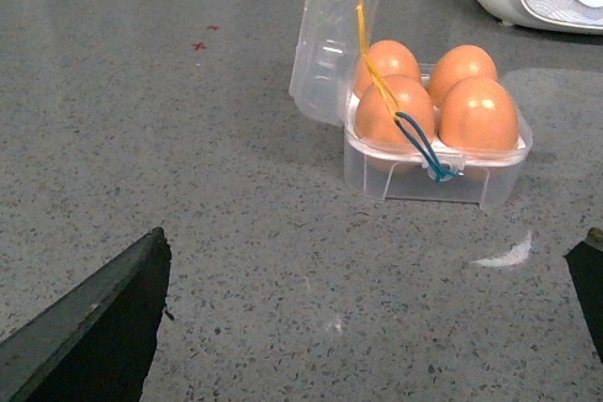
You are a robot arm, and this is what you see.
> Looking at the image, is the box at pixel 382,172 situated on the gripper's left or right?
right
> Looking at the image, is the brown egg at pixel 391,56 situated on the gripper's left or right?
right
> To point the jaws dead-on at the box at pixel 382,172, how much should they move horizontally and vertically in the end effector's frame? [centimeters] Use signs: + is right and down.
[2.1, 7.2]
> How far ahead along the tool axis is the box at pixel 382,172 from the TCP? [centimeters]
13.7
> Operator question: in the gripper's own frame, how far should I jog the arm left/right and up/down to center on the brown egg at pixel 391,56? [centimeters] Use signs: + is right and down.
[3.0, 3.0]
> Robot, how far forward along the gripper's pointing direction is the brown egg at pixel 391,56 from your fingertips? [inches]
7.8
